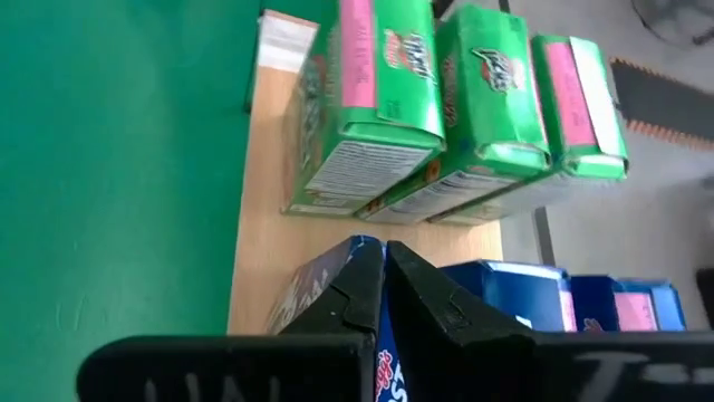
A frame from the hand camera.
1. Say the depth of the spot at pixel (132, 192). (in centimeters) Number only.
33.5
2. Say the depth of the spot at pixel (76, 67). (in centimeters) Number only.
34.8
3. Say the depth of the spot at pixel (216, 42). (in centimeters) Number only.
40.7
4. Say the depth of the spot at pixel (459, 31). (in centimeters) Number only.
15.4
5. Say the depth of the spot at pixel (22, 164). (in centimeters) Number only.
31.1
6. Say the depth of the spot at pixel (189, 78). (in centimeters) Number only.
38.4
